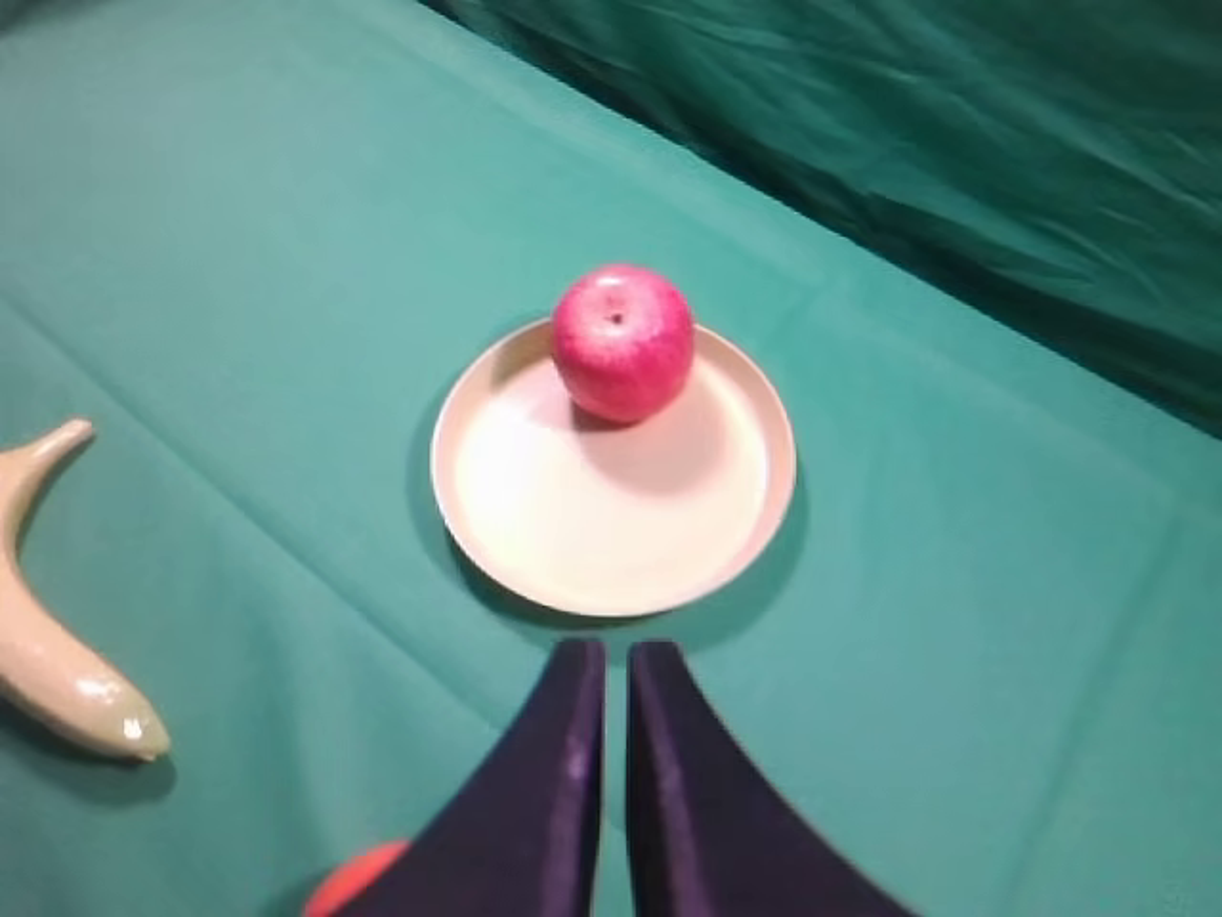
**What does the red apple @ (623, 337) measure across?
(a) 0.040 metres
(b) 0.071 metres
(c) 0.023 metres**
(b) 0.071 metres

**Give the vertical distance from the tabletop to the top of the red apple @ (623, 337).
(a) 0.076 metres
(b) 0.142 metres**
(a) 0.076 metres

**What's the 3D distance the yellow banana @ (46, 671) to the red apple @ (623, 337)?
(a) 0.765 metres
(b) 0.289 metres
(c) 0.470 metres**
(b) 0.289 metres

